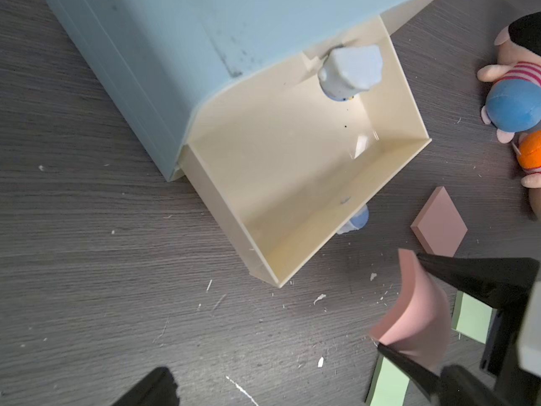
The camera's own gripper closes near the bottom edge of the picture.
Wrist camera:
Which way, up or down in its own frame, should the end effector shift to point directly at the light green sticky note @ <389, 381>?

down

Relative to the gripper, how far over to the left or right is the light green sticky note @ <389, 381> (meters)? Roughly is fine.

0.10 meters to the right

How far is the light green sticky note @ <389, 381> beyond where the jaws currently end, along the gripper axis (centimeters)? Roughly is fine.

approximately 15 centimeters

